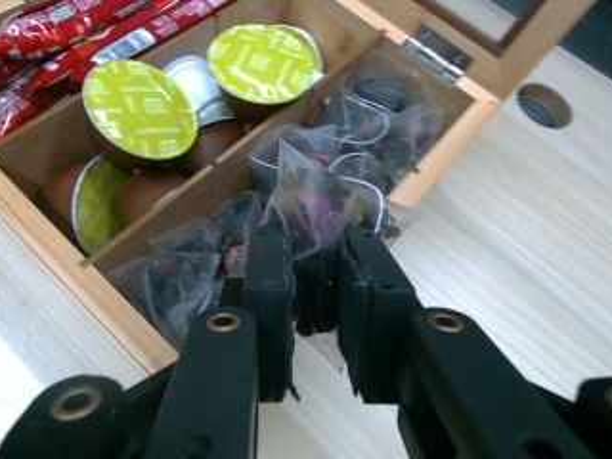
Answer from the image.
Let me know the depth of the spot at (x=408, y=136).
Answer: Roughly 0.231 meters
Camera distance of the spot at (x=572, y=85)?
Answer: Roughly 0.386 meters
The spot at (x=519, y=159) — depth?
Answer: Roughly 0.332 meters
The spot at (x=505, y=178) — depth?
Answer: Roughly 0.321 meters
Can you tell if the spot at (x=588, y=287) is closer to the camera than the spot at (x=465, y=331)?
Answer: No
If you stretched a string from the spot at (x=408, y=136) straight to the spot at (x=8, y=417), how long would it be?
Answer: Roughly 0.247 meters
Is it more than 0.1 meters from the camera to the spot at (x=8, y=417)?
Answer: Yes
